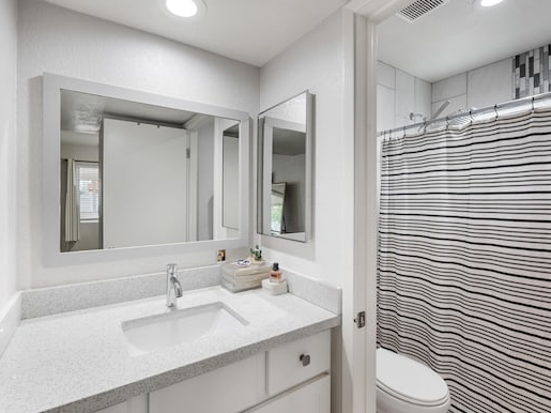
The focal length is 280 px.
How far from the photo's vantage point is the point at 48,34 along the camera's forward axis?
3.63ft

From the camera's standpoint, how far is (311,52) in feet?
4.49

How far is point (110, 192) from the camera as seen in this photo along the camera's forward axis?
4.12ft

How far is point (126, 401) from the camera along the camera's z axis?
0.75m

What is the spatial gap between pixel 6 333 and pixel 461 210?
230 cm

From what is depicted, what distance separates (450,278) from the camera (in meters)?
1.89

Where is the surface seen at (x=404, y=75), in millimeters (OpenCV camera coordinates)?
(1016, -1040, 2278)

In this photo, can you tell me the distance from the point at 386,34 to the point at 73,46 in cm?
172

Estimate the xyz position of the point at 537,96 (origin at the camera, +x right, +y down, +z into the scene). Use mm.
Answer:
(1347, -568, 1528)

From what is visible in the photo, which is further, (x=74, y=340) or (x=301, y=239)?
(x=301, y=239)

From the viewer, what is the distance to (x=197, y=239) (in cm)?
150

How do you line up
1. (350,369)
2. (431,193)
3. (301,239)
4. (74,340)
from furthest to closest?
(431,193) > (301,239) > (350,369) > (74,340)

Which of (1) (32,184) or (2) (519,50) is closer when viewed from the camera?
(1) (32,184)

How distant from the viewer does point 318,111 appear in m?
1.32

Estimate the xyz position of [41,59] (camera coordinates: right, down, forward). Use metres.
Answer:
(-0.97, -0.60, 1.09)

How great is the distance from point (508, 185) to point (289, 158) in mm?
1263

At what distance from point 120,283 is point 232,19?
4.30 ft

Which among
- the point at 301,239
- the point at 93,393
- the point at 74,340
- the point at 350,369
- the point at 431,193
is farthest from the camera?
the point at 431,193

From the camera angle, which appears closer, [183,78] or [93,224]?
[93,224]

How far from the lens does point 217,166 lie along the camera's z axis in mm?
1586

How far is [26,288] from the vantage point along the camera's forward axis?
1.08m

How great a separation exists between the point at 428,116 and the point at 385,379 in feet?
6.82

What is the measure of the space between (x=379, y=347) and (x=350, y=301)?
1395mm
